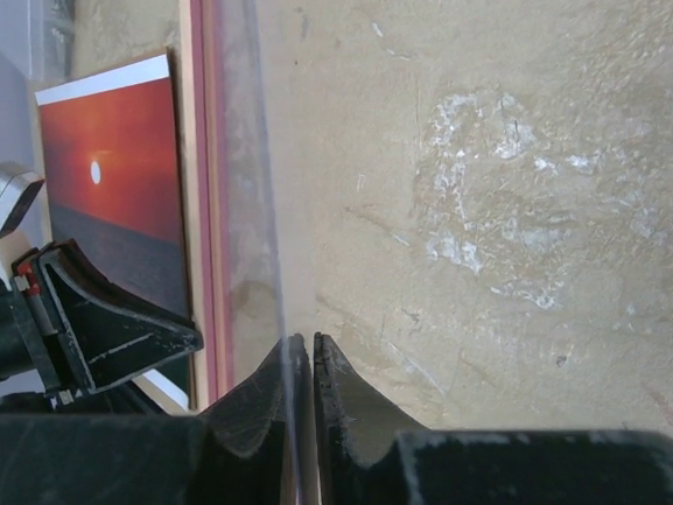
**Is point (119, 296) nearer to the camera than point (483, 296), or the other way round?**
point (483, 296)

**Depth reading at point (193, 119) (m)? Number only.**
0.344

**Next, the distance between point (193, 119) and point (483, 296). In m, please. Number only.**
0.232

**Distance from point (116, 339) to point (35, 280) (m)? Number only.**
0.066

**Estimate the distance between the camera and point (116, 339). In m, please. Number only.**
0.341

**How far is point (35, 280) from where the picture was taken (m)? Number only.**
0.307

